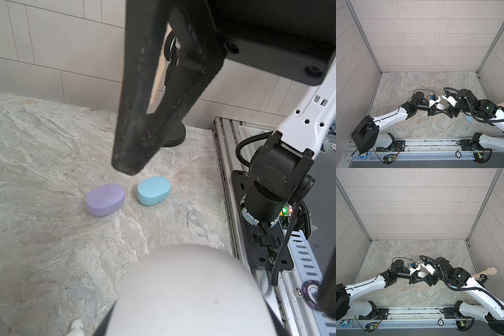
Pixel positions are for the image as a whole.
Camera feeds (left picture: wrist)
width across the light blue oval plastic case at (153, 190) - 0.060 meters
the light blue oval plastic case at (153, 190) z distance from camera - 0.407 meters
